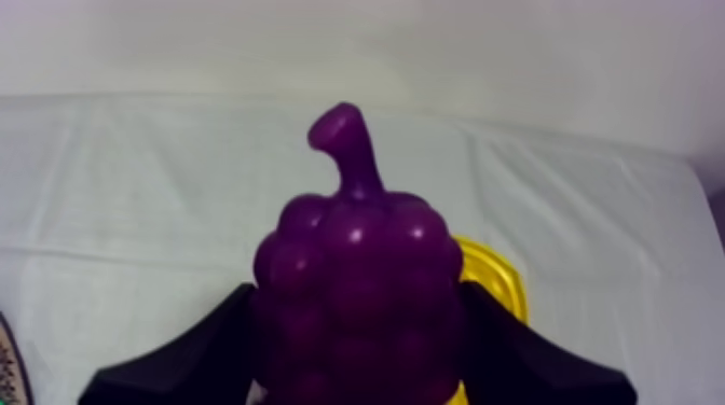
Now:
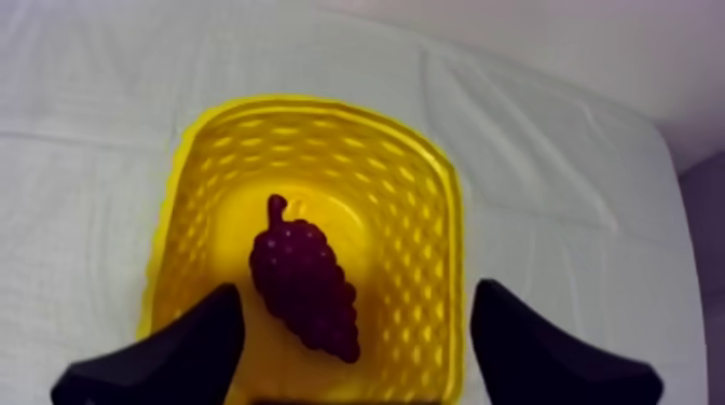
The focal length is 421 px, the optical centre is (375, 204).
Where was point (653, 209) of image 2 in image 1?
[691, 248]
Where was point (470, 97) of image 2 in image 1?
[515, 174]
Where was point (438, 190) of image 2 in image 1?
[503, 290]
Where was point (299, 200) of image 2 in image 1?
hidden
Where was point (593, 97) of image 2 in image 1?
[626, 147]
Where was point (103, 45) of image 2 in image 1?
[155, 160]
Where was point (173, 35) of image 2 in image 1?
[224, 145]
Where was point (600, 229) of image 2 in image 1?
[644, 282]
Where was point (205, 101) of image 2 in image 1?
[269, 215]
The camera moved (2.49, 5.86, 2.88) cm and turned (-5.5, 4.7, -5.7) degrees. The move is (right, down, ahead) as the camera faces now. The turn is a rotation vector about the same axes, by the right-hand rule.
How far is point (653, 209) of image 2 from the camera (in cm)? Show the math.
Match in image 1: (691, 248)
Lens distortion: too large to triangulate
Estimated depth ≈ 54.2 cm
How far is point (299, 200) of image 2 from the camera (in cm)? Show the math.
Match in image 1: hidden, so can't triangulate
Estimated depth ≈ 36.5 cm
